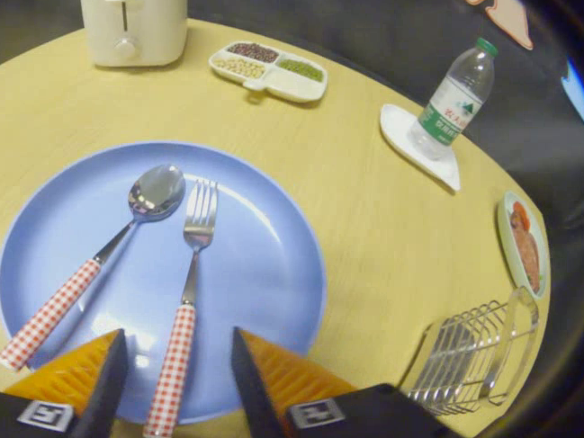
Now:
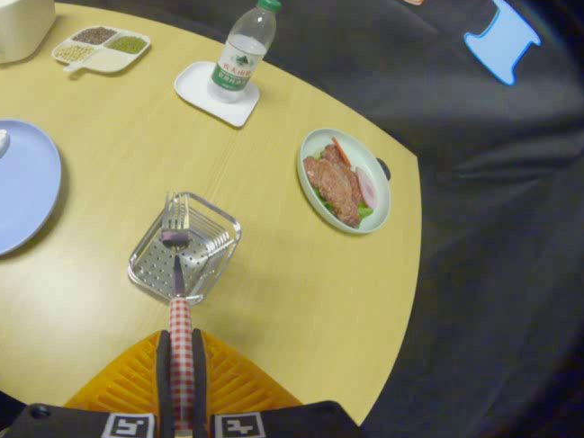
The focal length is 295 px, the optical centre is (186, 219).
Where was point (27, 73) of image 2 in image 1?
[175, 85]
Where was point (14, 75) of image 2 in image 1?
[154, 86]
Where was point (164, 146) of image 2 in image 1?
[405, 213]
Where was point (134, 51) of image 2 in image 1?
[316, 79]
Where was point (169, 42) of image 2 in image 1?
[338, 75]
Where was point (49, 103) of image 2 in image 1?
[231, 132]
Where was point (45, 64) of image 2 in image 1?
[197, 77]
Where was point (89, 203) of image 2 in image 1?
[342, 306]
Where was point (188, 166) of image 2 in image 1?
[433, 243]
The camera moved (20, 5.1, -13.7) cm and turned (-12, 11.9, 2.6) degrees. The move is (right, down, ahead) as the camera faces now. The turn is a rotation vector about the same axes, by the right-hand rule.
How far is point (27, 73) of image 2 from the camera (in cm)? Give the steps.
In image 1: (175, 85)
Lens distortion: too large to triangulate
Depth by eye ≈ 41.2 cm
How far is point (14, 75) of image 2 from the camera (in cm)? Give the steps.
In image 1: (154, 86)
Lens distortion: too large to triangulate
Depth by eye ≈ 40.6 cm
